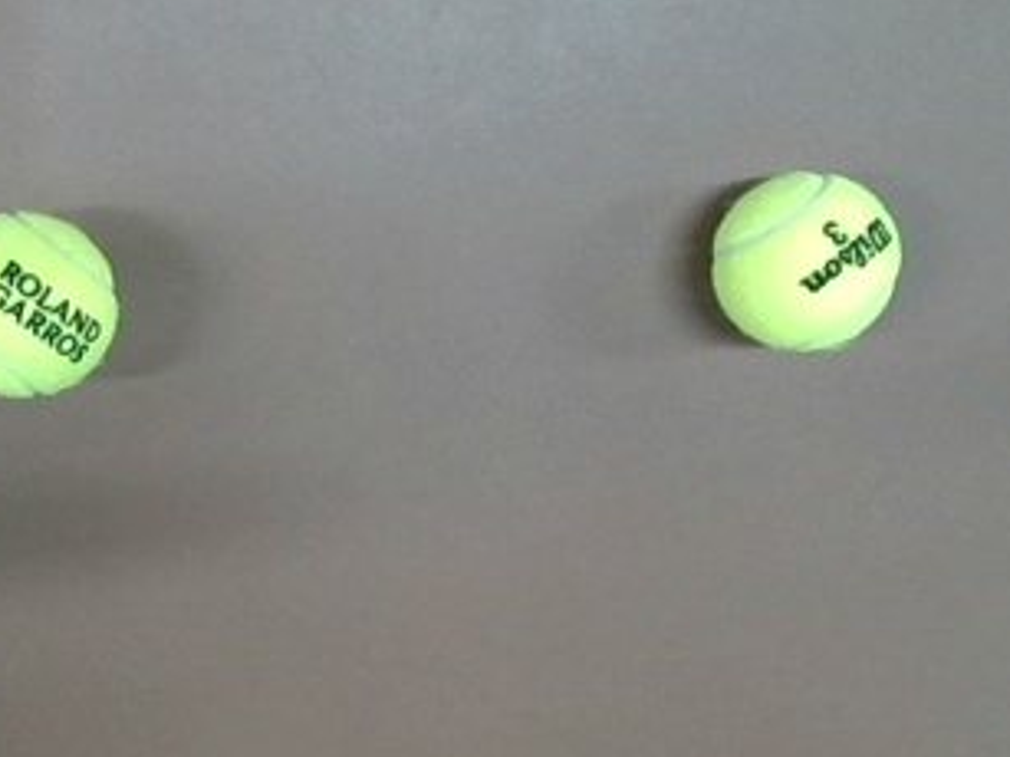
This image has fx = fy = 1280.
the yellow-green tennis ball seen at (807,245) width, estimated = 2.6 in.
